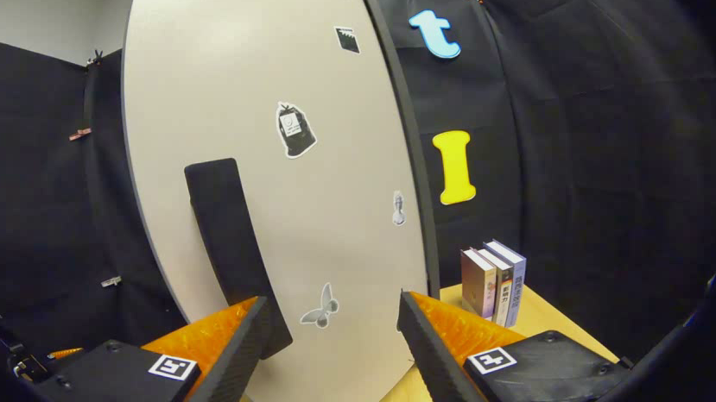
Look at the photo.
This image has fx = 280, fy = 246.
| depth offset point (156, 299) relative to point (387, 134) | 418 millimeters |
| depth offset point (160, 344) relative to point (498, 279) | -484 millimeters |
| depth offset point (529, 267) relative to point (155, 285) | 284 millimeters |
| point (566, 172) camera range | 790 millimeters |
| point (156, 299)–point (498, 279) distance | 1080 millimeters |
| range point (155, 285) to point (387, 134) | 968 millimeters |
